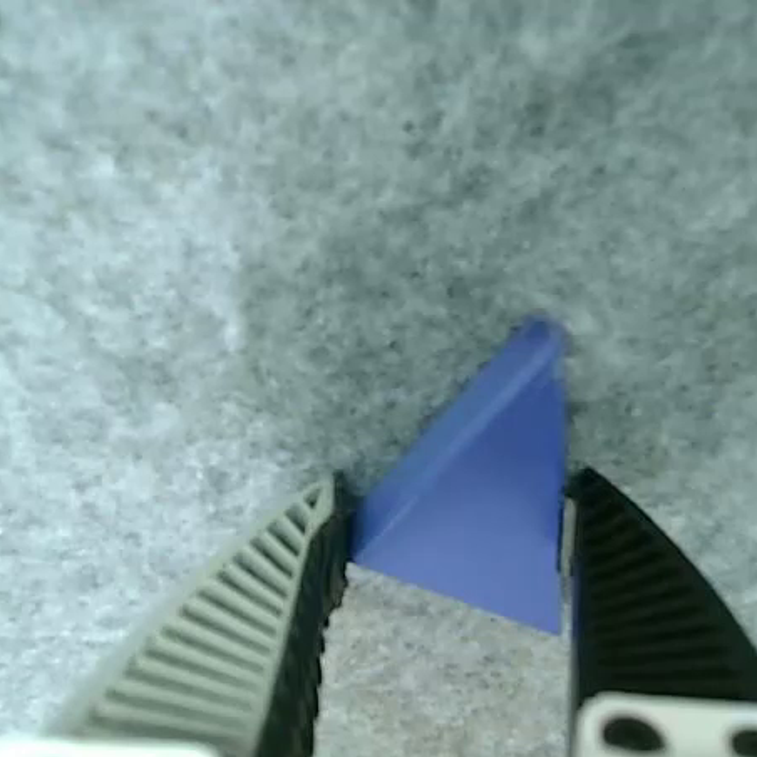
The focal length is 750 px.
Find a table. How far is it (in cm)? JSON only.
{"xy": [154, 201], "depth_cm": 8.7}
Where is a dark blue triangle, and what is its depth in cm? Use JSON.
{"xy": [481, 503], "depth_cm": 11.2}
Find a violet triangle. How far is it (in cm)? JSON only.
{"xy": [488, 459], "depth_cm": 10.7}
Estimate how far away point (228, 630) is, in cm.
9.0
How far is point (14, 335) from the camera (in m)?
0.10
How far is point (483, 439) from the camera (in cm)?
10.5
